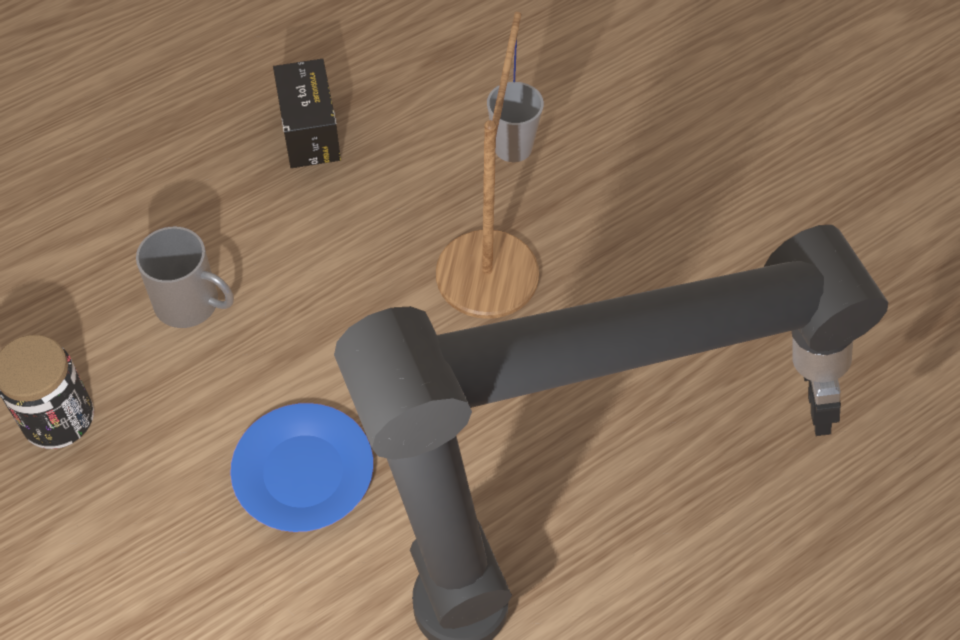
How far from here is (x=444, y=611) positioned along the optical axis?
1384mm

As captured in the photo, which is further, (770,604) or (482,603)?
(770,604)

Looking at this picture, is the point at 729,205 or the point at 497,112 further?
the point at 729,205

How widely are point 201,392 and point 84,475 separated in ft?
0.55

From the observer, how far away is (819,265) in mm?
1231

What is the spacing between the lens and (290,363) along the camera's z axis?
66.12 inches

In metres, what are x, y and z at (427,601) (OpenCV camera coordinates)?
(-0.057, 0.308, 1.481)

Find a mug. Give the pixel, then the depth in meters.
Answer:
[176, 262], 1.720 meters

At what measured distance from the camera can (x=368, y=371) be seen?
3.334ft

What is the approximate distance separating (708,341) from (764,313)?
62mm

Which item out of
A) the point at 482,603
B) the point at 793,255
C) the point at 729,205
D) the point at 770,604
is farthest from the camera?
the point at 729,205

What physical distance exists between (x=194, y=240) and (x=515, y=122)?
0.43 meters

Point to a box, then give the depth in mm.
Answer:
(307,113), 1792 mm

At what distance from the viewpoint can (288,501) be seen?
62.06 inches

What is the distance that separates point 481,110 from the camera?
1.90 m

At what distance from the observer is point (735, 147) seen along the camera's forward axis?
6.126 ft

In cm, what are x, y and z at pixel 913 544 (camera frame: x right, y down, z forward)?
(49.9, 25.8, 155.8)

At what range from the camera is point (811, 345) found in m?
1.25

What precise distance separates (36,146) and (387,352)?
103.5 cm
